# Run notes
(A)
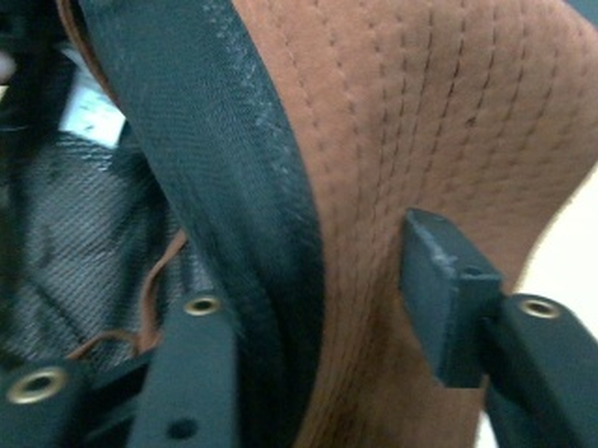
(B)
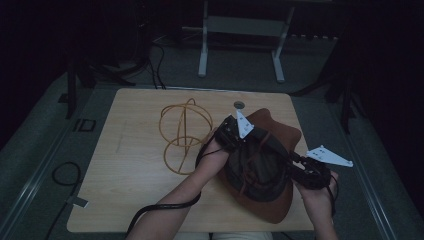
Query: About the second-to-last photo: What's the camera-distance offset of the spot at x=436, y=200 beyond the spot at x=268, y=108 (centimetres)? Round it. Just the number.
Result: 3
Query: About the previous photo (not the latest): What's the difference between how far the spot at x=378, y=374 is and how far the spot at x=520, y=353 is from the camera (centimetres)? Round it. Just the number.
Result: 4
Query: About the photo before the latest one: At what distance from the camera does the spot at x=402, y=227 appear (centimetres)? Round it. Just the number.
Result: 10
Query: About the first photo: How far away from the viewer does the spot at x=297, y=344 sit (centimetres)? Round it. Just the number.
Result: 8
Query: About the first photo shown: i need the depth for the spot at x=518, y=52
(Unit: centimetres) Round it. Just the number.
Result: 9
